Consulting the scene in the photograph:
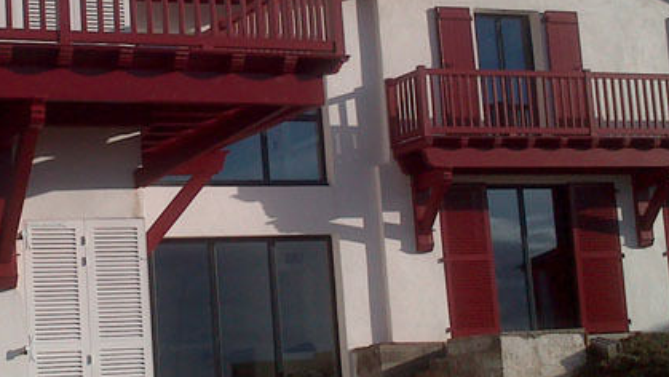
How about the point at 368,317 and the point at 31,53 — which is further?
the point at 368,317

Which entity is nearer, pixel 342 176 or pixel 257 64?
pixel 257 64

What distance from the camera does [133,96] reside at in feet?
45.3

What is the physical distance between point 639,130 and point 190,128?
1010 centimetres

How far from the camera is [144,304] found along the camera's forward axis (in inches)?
589

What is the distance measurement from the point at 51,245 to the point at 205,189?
6.94m

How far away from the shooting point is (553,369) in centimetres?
2084

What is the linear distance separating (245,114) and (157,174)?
119cm

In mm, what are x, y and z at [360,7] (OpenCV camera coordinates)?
(381, -2684, 23263)

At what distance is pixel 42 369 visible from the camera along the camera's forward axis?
14.3 meters

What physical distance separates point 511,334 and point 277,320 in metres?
3.33

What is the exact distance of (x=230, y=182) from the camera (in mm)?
21947

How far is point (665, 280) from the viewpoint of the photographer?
24.9 m

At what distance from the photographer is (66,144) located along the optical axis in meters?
14.8

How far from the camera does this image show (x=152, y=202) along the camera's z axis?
2099 centimetres

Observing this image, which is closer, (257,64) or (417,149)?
(257,64)

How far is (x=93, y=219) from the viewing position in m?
14.8

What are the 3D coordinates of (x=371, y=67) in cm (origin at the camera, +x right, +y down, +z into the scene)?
(54, -178, 2328)

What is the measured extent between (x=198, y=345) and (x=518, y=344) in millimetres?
4219

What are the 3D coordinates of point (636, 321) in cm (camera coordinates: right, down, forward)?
(455, 200, 2459)

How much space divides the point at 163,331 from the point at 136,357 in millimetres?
6139
